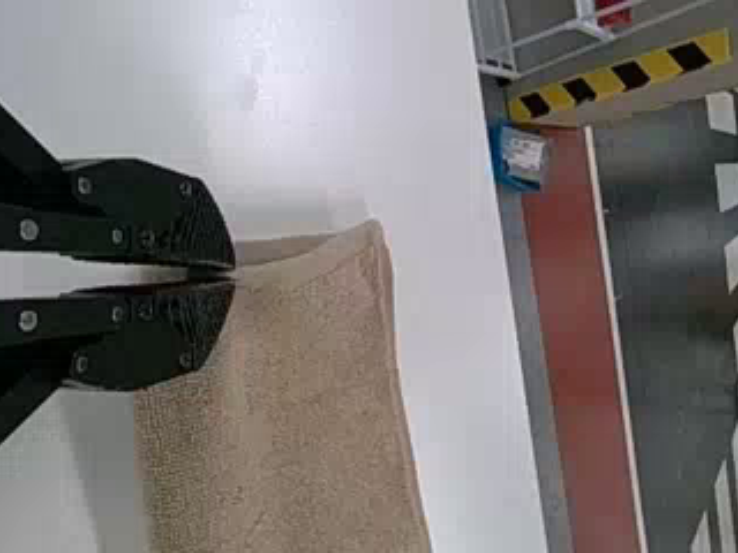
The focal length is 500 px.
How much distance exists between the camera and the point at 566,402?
7.490ft

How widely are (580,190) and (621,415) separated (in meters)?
1.327

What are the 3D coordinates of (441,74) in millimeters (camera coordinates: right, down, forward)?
(59, -163, 400)

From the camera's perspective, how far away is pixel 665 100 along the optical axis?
2.105m

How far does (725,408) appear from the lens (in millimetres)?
4891

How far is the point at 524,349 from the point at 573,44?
3.924ft

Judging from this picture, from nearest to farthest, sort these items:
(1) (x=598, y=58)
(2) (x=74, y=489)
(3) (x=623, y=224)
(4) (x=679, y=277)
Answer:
(2) (x=74, y=489)
(1) (x=598, y=58)
(3) (x=623, y=224)
(4) (x=679, y=277)

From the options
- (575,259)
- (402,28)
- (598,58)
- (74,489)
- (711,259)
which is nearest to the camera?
(74,489)

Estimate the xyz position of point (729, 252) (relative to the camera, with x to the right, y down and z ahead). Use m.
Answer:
(4.359, -0.291, 5.708)

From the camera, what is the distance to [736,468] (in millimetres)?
5054

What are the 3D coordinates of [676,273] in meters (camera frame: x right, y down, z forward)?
(2.506, -0.027, 3.884)

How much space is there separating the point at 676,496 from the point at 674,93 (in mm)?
2981

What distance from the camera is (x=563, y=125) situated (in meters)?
2.427

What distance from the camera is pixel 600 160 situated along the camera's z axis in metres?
2.822

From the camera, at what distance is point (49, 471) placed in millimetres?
205

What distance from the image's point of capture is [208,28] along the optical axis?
261mm

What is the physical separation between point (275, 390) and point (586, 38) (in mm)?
1960

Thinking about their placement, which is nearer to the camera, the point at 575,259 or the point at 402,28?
the point at 402,28

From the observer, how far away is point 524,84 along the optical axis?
198.6 cm

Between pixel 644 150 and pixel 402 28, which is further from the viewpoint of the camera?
pixel 644 150

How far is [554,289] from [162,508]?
7.449 feet

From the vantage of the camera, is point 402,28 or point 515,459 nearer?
point 402,28

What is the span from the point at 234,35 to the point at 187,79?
0.041 meters
